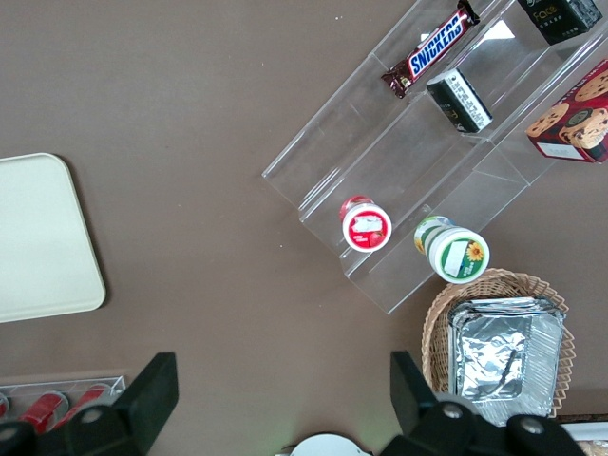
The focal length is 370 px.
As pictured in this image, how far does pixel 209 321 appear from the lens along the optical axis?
0.63 m

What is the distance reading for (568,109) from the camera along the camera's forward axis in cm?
36.7

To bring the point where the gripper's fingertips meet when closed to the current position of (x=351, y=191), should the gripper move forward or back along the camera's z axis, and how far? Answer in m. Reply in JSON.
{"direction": "forward", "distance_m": 0.341}

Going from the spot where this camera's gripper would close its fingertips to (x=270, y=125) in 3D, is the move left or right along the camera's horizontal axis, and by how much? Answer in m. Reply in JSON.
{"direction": "left", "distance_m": 0.048}

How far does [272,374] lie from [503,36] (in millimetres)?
651

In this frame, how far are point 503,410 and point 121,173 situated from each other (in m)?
0.74

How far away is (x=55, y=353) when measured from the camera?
2.133 feet

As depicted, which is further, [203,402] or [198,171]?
[203,402]

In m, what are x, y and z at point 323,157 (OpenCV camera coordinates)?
(0.023, -0.109, 0.562)

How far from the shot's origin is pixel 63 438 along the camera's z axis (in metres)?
0.09

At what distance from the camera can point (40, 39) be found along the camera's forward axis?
0.52 meters

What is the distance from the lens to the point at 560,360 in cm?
57.5

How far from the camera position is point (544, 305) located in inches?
21.33

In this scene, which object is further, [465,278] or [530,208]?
[530,208]

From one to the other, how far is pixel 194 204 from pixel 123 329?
26.4cm

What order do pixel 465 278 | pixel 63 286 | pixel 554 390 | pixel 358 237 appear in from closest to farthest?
pixel 465 278 < pixel 358 237 < pixel 554 390 < pixel 63 286

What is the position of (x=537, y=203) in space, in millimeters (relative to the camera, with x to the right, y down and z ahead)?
(365, -40, 580)

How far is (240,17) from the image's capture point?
1.691ft

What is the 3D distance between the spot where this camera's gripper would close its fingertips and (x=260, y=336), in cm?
51.0

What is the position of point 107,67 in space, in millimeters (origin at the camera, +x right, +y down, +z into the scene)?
(-295, -236, 532)

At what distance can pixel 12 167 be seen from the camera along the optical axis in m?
0.57

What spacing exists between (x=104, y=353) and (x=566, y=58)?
32.39 inches

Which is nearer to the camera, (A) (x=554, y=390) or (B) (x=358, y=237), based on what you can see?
(B) (x=358, y=237)

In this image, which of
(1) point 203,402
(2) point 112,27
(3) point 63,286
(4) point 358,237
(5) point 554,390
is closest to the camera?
(4) point 358,237

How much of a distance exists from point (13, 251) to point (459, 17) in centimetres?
76.2

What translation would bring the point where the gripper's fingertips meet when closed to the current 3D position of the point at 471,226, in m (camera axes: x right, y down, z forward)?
(0.206, -0.056, 0.284)

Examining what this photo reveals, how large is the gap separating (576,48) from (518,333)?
1.317ft
